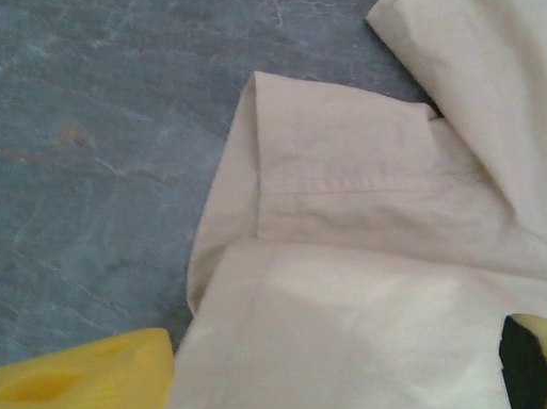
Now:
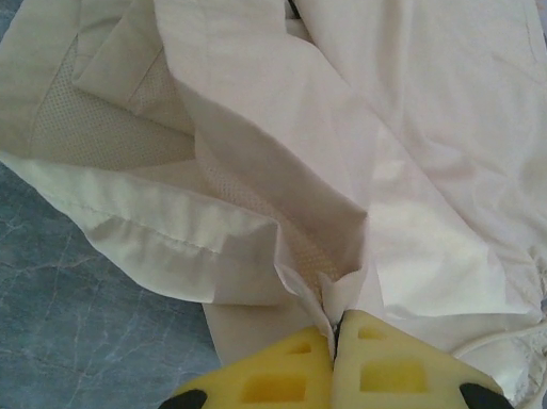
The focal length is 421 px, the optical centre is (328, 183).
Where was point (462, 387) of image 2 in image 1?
on the gripper
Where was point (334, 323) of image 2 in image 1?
on the gripper
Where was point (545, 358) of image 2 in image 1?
out of view
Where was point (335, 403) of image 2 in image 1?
on the gripper
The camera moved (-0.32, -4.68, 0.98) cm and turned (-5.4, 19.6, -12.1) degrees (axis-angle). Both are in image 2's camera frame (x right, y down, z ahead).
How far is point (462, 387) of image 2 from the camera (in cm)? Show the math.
Same point in image 1: it moves with the camera, so can't triangulate
Depth by eye ≈ 6.2 cm
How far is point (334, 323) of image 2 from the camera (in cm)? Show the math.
Same point in image 1: it moves with the camera, so can't triangulate
Depth by eye ≈ 9.7 cm
